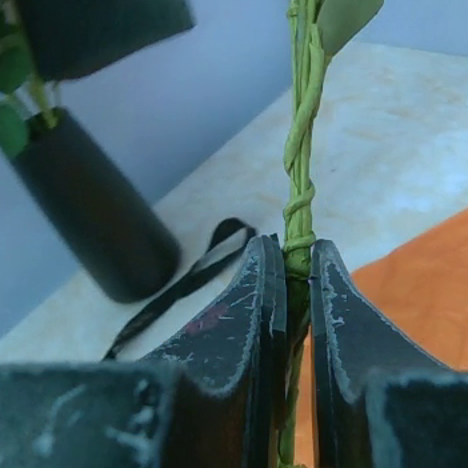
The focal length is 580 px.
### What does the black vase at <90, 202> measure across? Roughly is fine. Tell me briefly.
Best guess: 0.09 m.

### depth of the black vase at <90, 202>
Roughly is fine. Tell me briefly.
0.56 m or so.

